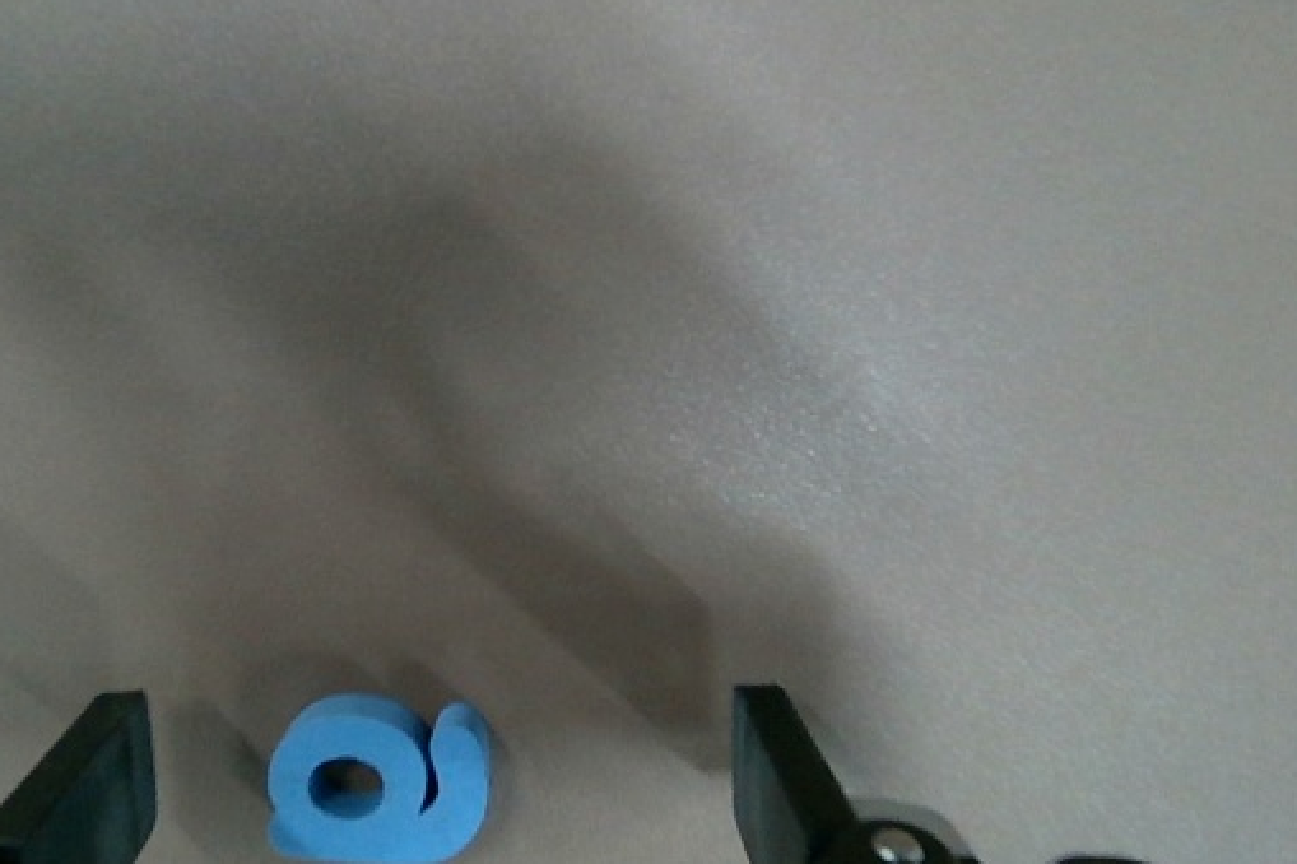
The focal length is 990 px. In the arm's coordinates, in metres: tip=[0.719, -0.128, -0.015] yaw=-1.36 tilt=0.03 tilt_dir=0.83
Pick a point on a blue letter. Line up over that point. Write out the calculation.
Blue letter: at (378, 778)
Spot straight below the gripper: (445, 704)
Offset right in the image ≈ -0.009 m
Offset up in the image ≈ -0.005 m
Image right, in the arm's axes = (cos(yaw), sin(yaw)) = (cos(-1.36), sin(-1.36)) = (0.209, -0.978)
Image up, in the arm's axes = (-sin(yaw), cos(yaw)) = (0.978, 0.209)
Move = offset right × image right + offset up × image up = -0.009 × (0.209, -0.978) + (-0.005) × (0.978, 0.209) = (-0.007, 0.008) m
Target = tip + move = (0.719, -0.128) + (-0.007, 0.008) = (0.712, -0.120) m
Distance to move = √((-0.007)² + 0.008²) = 0.011 m
Lined up already (within 0.02 m)? 0.011 < 0.02, so yes
